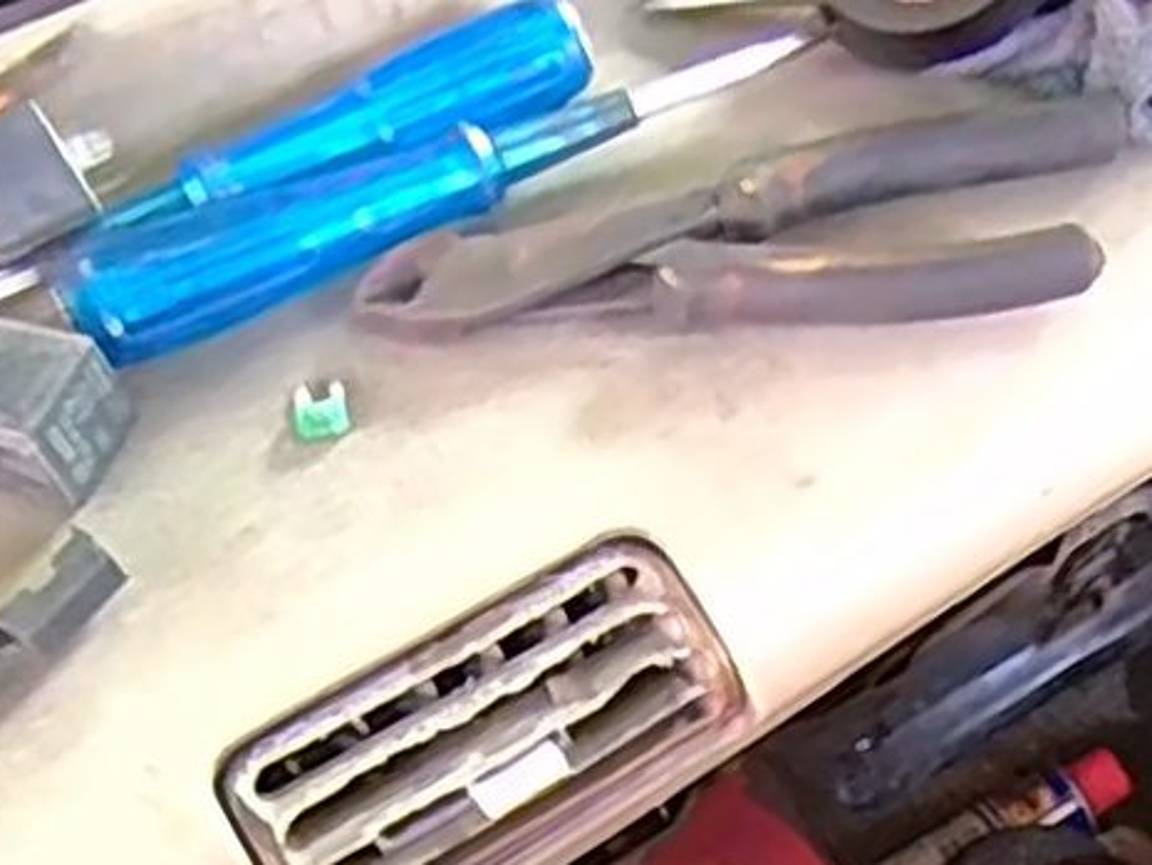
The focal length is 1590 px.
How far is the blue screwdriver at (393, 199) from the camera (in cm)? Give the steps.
Opposite edges: (60, 292), (817, 38)
Actual size parallel to the image plane ≈ 19.8 cm
Size in pixels = sqrt((817 - 60)^2 + (292 - 38)^2) = 798 px
Distance = focal length * actual size / size in pixels = 1590 * 19.8 / 798 = 39.5 cm
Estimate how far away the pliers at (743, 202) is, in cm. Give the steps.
Opposite edges: (369, 271), (1107, 163)
Actual size parallel to the image plane ≈ 17.6 cm
Size in pixels = sqrt((1107 - 369)^2 + (271 - 163)^2) = 746 px
Distance = focal length * actual size / size in pixels = 1590 * 17.6 / 746 = 37.5 cm
